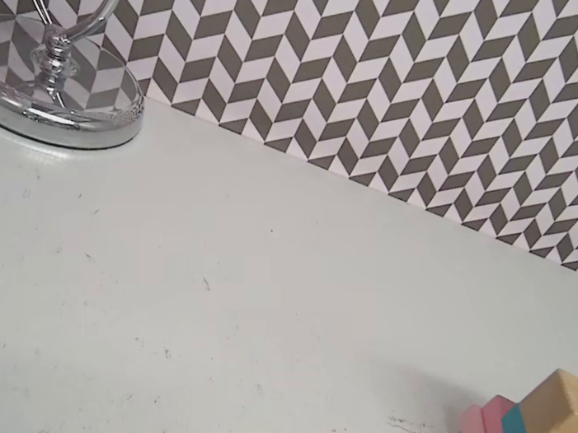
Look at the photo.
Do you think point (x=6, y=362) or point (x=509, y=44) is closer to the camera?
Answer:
point (x=6, y=362)
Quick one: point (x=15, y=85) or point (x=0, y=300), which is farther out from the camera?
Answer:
point (x=15, y=85)
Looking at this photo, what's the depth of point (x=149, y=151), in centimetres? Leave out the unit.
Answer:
44.2
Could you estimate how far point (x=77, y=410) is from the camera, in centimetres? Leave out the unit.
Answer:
23.8
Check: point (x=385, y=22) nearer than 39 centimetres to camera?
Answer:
no
